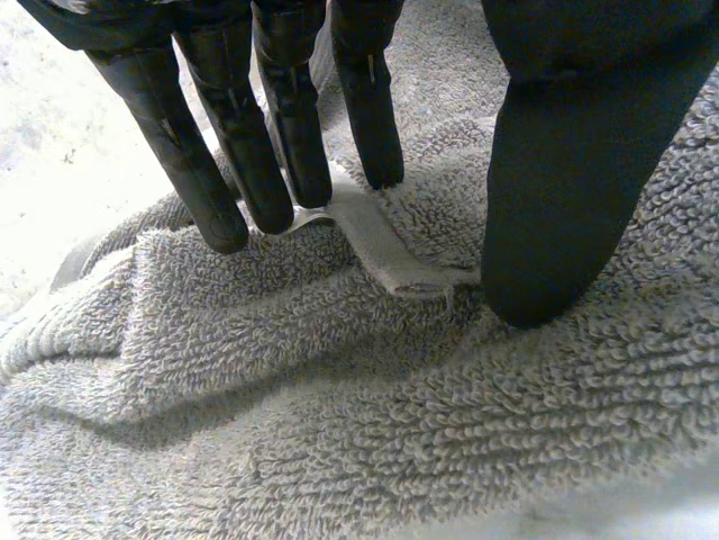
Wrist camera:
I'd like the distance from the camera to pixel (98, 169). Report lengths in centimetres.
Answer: 72.5 cm
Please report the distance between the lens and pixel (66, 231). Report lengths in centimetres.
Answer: 66.2 cm
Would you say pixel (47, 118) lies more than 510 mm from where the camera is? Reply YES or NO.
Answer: YES
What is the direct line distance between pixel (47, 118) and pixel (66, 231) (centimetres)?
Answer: 18.0 cm
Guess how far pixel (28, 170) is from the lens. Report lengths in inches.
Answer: 25.1 in
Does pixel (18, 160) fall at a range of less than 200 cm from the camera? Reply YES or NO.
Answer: YES
